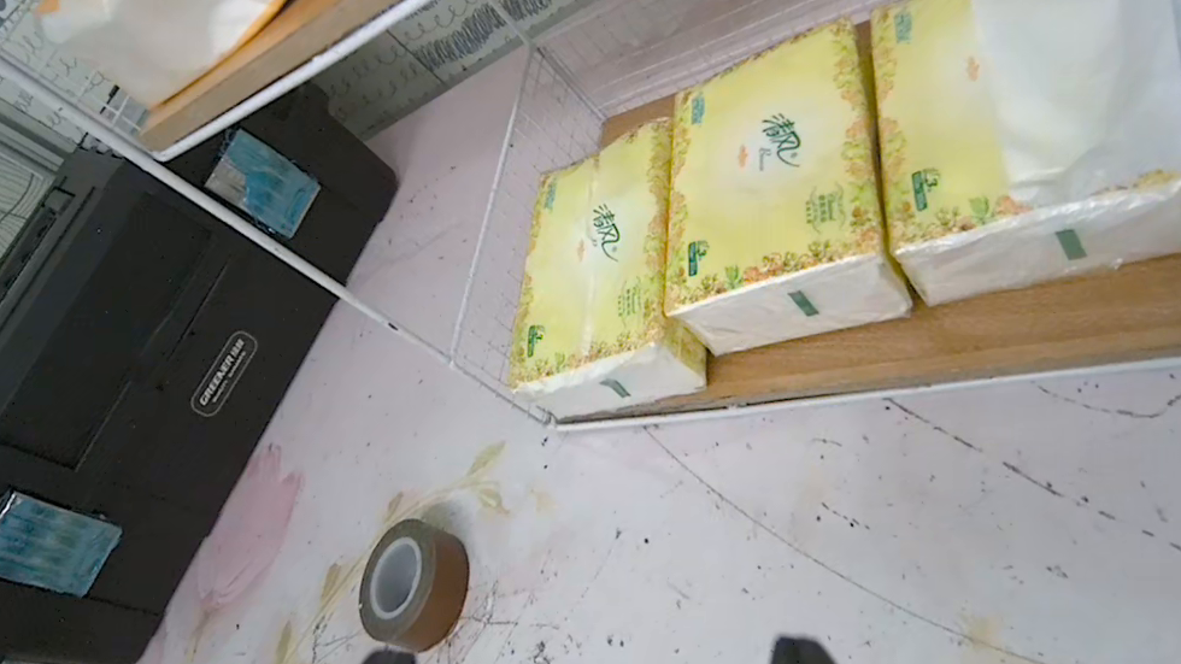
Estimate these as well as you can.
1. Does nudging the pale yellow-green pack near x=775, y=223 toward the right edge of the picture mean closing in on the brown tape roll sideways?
No.
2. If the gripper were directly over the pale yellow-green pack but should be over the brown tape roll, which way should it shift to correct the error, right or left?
Left.
